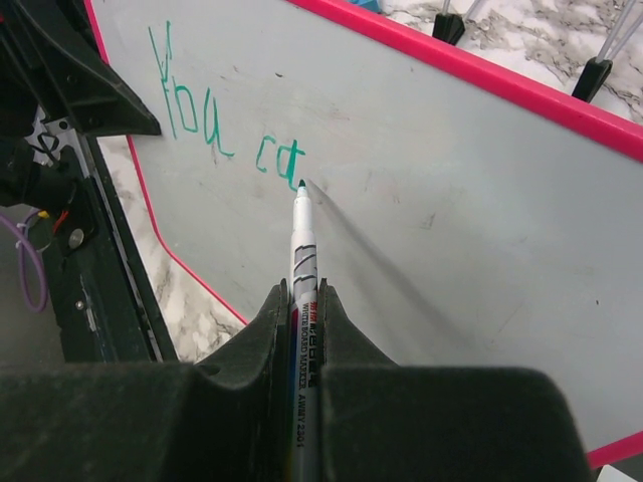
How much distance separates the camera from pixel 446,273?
Its depth is about 6.4 inches.

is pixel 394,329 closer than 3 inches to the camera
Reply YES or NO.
NO

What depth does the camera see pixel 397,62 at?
About 5.1 inches.

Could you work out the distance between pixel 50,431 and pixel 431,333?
Around 6.8 inches.

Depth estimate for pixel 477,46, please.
Roughly 15.6 inches.

